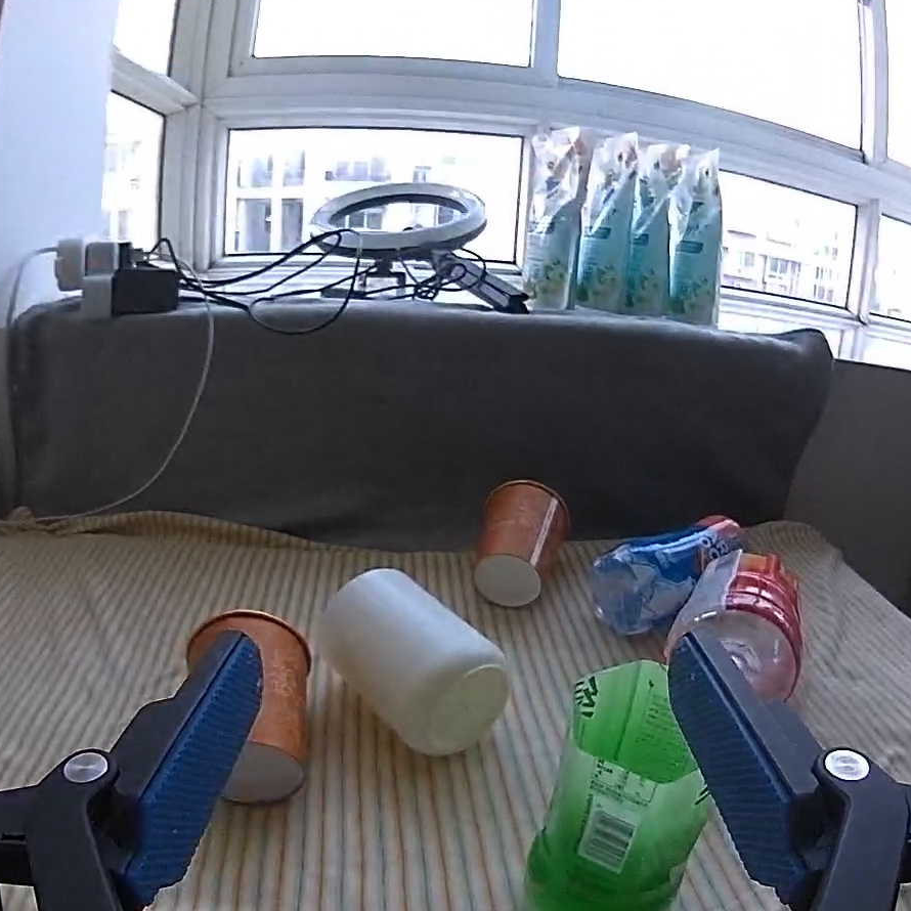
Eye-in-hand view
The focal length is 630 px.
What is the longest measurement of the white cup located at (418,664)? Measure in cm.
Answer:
Roughly 11.2 centimeters.
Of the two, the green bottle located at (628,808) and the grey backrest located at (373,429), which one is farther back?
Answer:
The grey backrest.
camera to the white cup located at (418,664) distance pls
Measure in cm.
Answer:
Roughly 29.6 centimeters.
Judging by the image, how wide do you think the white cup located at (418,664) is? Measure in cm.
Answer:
Roughly 6.5 centimeters.
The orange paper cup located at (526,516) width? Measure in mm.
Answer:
Roughly 58 millimeters.
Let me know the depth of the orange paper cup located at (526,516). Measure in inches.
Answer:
Roughly 18.4 inches.
